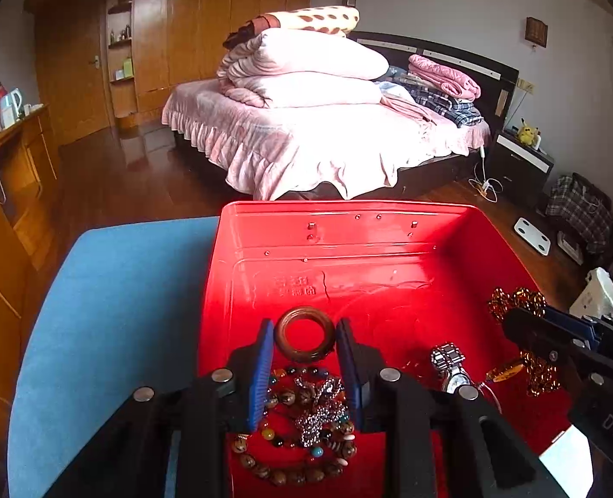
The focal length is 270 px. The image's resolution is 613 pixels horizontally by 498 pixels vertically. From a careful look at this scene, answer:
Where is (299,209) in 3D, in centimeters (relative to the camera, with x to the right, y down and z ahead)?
(-0.5, -3.2, 21.3)

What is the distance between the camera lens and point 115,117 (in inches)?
90.33

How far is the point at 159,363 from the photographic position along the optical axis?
16.5 centimetres

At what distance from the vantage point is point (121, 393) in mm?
140

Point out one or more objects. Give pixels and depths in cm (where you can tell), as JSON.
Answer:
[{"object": "blue cloth-covered table", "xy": [111, 291], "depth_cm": 20.4}, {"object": "pink bed", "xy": [326, 136], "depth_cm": 77.7}, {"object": "red plastic box", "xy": [348, 240], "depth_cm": 24.5}, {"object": "silver watch", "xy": [451, 369], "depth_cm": 15.7}, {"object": "brown wooden ring", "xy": [305, 337]}]

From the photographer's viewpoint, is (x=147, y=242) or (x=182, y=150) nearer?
(x=147, y=242)

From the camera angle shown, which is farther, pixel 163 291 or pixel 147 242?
pixel 147 242

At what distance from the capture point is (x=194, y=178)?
149.1 centimetres

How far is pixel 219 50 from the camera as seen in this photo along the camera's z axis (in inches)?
91.47

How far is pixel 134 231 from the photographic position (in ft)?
0.876

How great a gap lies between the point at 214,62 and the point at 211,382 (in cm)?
339.3

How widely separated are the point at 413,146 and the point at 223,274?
1131 millimetres

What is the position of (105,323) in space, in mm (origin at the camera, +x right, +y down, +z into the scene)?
(-180, 65, 179)

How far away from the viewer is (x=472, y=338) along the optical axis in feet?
0.653

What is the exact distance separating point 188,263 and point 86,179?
211.6cm

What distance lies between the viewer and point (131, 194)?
134.2 centimetres

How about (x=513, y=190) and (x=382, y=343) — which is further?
(x=513, y=190)

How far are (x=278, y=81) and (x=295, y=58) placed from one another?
0.107 meters
